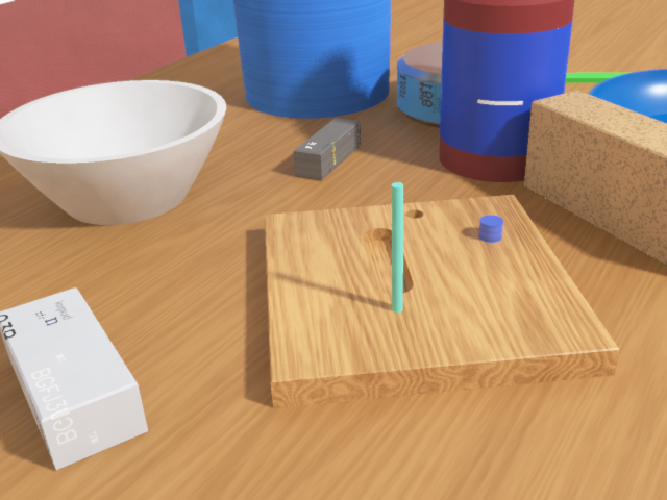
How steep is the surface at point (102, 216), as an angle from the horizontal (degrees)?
About 57 deg.
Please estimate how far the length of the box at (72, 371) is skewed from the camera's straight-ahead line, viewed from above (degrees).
About 31 deg.
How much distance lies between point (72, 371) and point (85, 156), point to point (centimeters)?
About 20.8 cm.
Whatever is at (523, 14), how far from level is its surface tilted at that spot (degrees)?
About 90 deg.
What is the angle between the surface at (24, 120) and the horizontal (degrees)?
About 67 deg.
